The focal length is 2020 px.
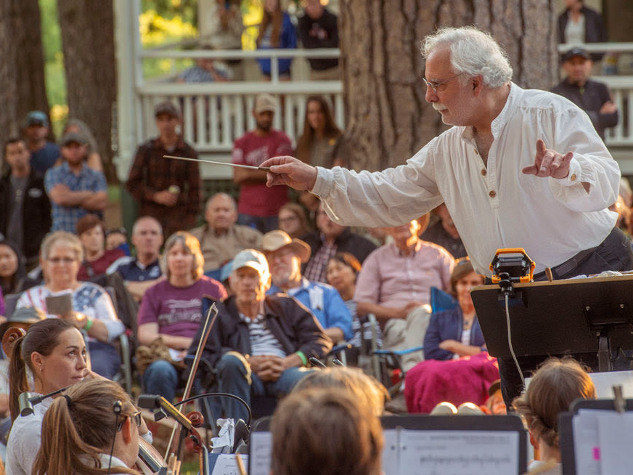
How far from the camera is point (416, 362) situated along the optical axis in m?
13.5

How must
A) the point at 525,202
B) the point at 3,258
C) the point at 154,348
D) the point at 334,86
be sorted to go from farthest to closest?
the point at 334,86 > the point at 3,258 > the point at 154,348 > the point at 525,202

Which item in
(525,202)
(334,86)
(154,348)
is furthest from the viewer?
(334,86)

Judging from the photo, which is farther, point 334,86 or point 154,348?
point 334,86

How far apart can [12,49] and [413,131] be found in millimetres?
12137

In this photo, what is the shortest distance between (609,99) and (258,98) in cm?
350

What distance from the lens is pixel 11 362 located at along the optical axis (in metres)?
8.59

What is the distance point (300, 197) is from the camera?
62.2 feet

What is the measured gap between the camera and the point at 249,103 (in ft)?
74.9

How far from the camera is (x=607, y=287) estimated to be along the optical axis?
6.32 metres

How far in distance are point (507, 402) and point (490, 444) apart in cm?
284

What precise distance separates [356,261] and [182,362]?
2904mm

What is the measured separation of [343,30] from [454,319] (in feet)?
9.15

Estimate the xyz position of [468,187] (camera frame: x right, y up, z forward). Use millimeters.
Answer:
(567, 185, 7512)

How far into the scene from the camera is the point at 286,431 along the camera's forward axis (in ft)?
13.7

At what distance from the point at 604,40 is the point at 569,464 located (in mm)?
18294

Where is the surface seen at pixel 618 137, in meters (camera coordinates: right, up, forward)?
(3.26, 1.08, 21.73)

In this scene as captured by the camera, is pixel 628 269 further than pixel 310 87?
No

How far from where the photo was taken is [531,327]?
6.73m

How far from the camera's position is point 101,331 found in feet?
44.0

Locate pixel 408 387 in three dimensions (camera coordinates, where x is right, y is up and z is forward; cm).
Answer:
(55, -90, 1205)

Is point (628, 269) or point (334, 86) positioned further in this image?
point (334, 86)

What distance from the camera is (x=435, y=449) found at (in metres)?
4.79
